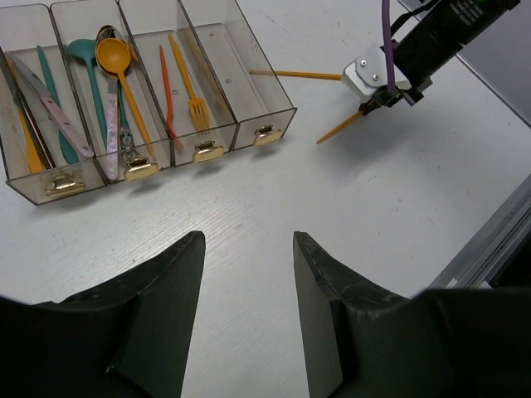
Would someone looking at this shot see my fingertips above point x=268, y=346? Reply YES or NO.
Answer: YES.
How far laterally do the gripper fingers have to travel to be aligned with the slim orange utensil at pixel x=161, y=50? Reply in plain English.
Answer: Lining my fingers up with the slim orange utensil at pixel x=161, y=50 takes a sideways move of 13.9 centimeters left.
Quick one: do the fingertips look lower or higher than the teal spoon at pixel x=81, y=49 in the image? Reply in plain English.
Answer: The fingertips are lower in the image.
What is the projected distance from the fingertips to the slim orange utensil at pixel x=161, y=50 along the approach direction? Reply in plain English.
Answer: The axial distance from the jaws to the slim orange utensil at pixel x=161, y=50 is 38.4 centimeters.
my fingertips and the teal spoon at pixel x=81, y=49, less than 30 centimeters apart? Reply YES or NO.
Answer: NO
